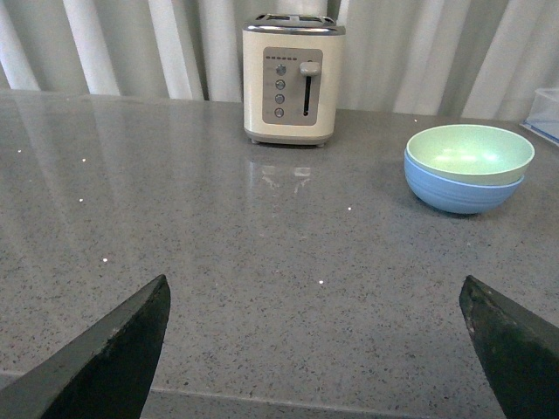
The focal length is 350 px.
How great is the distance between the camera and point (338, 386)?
229 millimetres

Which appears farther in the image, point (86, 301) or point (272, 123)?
point (272, 123)

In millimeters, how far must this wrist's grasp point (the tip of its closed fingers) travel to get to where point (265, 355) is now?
166

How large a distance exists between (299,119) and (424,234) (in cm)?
26.7

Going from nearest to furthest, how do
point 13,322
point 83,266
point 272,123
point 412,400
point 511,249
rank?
point 412,400, point 13,322, point 83,266, point 511,249, point 272,123

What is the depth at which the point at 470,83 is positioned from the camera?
0.750 meters

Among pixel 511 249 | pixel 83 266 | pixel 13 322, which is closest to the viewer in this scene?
pixel 13 322

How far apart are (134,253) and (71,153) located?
0.295 m

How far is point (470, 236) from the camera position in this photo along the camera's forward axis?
0.380 meters

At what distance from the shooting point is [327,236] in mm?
372

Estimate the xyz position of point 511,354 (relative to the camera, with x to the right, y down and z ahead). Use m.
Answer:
(0.054, 0.033, 0.080)

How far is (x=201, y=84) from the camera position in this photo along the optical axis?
31.16 inches

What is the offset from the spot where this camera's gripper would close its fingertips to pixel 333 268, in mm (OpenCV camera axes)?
(42, 29, 227)

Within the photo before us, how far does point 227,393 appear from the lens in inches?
8.76

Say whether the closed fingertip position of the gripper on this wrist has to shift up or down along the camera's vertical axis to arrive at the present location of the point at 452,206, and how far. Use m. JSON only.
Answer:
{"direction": "up", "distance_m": 0.031}

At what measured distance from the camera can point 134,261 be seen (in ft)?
1.068

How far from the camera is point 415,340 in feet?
0.862

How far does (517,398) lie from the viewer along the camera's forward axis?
79 millimetres

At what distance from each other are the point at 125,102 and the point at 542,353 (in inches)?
33.49

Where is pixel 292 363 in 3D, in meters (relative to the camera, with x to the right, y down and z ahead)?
(0.009, 0.104, 0.242)

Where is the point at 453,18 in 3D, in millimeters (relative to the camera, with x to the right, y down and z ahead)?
(337, -378, 665)

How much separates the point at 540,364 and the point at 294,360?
19.0 cm

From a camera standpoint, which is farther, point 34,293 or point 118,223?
point 118,223

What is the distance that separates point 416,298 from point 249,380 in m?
0.160

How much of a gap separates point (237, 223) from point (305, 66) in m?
0.254

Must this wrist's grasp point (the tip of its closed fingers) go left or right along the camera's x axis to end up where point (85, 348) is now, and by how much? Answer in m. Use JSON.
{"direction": "left", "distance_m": 0.048}

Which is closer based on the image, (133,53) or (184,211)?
(184,211)
